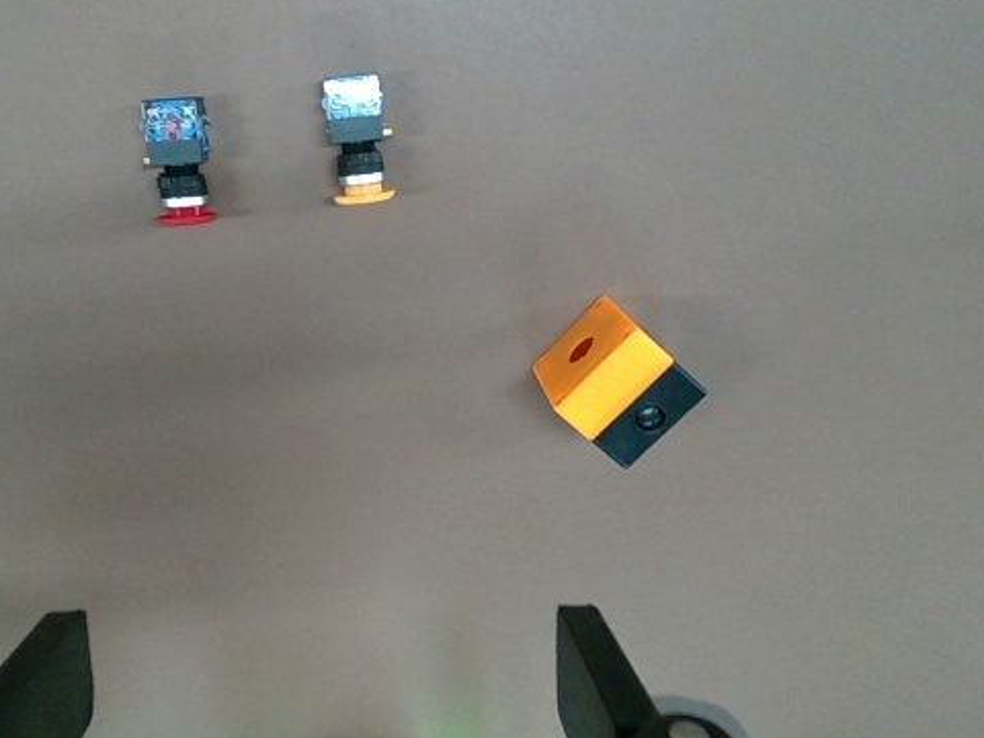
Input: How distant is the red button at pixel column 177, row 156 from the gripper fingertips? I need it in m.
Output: 0.375 m.
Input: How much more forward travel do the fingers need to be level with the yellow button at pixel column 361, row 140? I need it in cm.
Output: 34.2 cm.
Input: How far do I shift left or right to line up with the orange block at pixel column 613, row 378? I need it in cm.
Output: Right: 15.8 cm.
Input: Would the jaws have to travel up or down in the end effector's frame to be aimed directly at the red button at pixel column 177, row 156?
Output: Up.
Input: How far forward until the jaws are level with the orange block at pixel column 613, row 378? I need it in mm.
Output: 317 mm.
